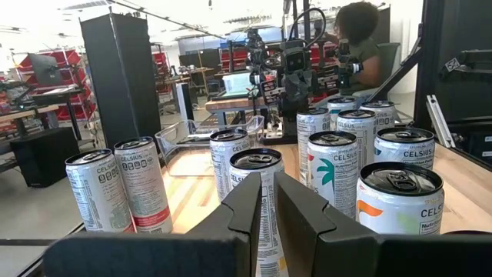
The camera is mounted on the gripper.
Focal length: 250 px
As far as I can tell, the soda can near 403,145 is 24.8 centimetres from the camera.
The fingertips would draw level with the white can near 135,151 after a forward move of 22.1 centimetres.
To bring the tool in line with the soda can near 403,145, nudge it right.
Aligning the TCP with the white can near 135,151 requires a shift to the left.
